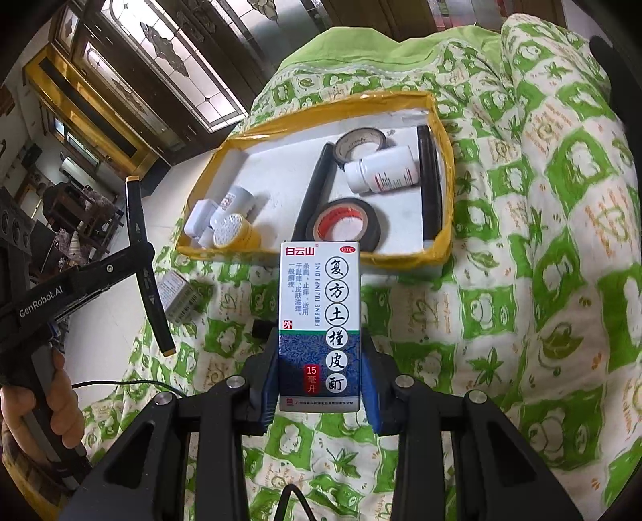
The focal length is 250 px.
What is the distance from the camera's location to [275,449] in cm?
15.5

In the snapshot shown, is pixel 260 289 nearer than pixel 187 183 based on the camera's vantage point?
Yes

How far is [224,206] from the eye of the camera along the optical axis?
0.250 metres

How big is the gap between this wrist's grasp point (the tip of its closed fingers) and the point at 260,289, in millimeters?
117

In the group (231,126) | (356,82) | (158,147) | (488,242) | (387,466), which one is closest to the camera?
(387,466)

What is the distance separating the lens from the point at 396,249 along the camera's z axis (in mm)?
185

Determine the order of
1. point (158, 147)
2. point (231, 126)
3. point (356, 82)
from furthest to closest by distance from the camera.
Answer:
point (158, 147) → point (231, 126) → point (356, 82)

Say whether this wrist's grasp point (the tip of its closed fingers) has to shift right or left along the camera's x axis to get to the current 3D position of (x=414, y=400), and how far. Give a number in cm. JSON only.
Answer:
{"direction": "right", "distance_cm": 2.9}

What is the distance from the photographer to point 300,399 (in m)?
0.094

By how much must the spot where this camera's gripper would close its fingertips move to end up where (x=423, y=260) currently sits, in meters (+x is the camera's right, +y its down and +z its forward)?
(0.061, -0.042, 0.010)

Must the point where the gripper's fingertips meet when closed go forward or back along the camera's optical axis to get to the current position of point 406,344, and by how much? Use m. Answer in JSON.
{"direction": "forward", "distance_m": 0.024}

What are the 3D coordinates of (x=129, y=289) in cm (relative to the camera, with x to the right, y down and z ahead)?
(-150.0, 15.2, 151.0)

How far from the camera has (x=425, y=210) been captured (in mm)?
174

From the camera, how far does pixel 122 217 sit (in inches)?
96.51

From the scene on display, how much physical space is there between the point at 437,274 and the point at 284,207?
170 mm

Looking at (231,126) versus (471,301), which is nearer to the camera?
(471,301)

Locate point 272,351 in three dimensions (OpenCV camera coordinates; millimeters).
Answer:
(-20, 34, 97)

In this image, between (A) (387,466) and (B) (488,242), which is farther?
(B) (488,242)

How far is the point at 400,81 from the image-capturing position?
272 mm

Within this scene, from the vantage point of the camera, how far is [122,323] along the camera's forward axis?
1366mm

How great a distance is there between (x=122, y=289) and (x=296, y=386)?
7.355 feet

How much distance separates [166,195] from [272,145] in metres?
2.091

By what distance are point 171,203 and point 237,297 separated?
6.285ft

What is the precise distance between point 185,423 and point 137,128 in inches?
115.19

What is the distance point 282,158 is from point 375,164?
0.525 feet

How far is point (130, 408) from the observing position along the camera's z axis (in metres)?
0.206

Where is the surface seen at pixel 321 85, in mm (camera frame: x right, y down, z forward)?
(2, -281, 298)
